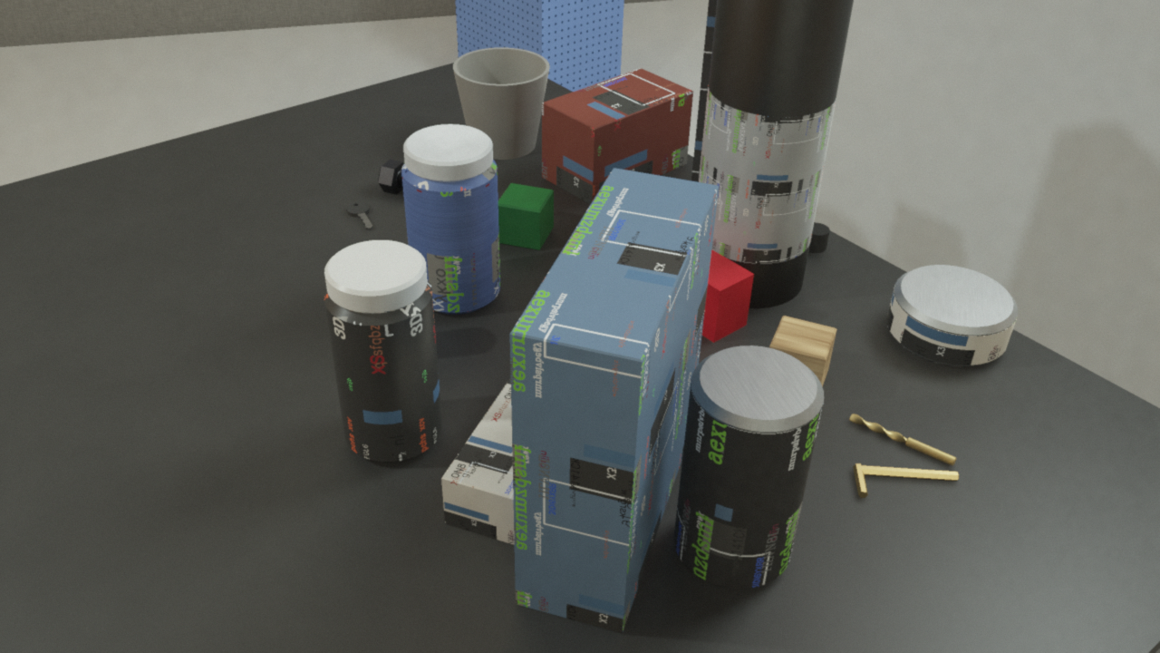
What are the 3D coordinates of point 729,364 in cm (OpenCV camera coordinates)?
(7.6, 1.9, 53.0)

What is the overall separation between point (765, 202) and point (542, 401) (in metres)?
0.322

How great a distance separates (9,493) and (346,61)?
241.8cm

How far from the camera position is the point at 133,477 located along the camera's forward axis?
2.054 ft

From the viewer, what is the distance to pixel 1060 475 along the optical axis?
2.117 feet

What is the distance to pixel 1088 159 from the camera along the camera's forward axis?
3.457ft

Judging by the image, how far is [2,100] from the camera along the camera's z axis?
2.617 meters

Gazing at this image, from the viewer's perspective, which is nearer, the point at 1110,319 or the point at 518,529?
the point at 518,529

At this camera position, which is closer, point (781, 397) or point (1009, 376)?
point (781, 397)

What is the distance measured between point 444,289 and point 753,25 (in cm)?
27.7

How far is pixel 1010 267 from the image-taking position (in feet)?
3.844

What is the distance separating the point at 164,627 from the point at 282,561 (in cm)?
6.7

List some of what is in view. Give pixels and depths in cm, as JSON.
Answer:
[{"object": "cube", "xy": [526, 216], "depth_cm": 82.3}, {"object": "can", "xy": [952, 316], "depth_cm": 71.9}]

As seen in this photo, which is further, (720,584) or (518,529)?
(720,584)

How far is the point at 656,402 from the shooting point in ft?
1.631

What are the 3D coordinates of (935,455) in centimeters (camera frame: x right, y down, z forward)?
(22.2, 8.1, 65.2)

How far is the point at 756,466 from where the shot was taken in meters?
0.509

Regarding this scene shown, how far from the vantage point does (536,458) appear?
1.601 ft
